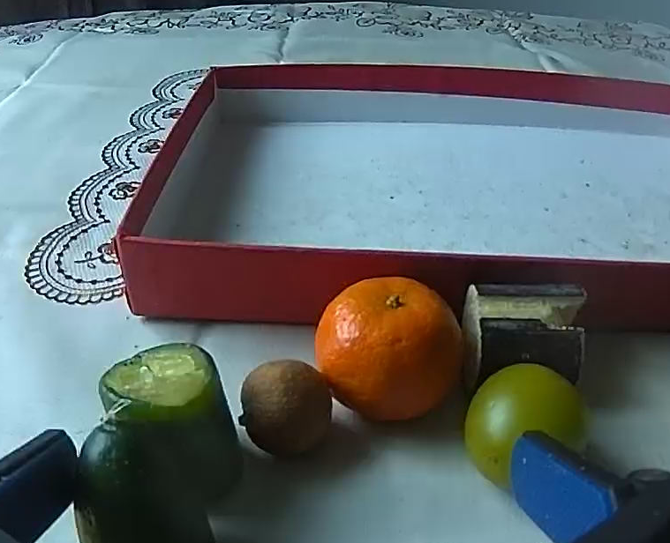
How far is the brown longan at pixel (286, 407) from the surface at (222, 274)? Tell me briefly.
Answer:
approx 2.3 inches
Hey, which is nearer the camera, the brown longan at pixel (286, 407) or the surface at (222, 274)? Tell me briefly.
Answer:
That would be the brown longan at pixel (286, 407).
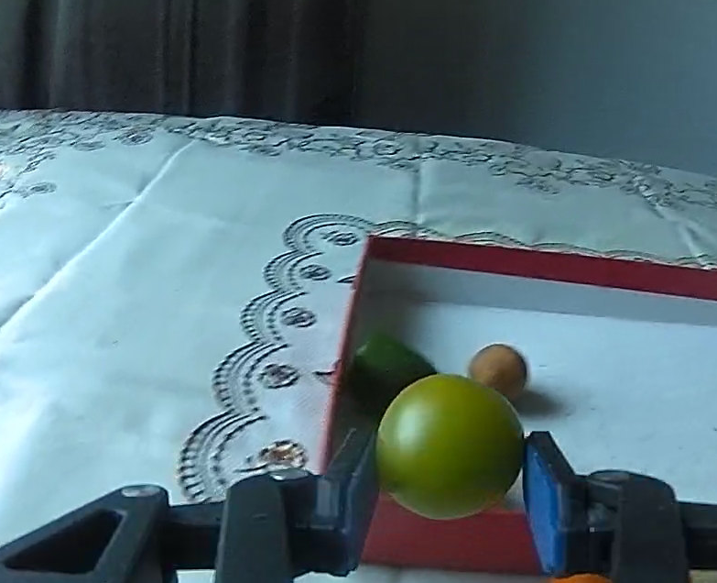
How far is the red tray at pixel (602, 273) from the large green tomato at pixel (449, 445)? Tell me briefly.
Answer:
approx 9.8 inches
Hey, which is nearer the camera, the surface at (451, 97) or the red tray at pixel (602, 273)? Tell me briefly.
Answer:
That would be the red tray at pixel (602, 273).
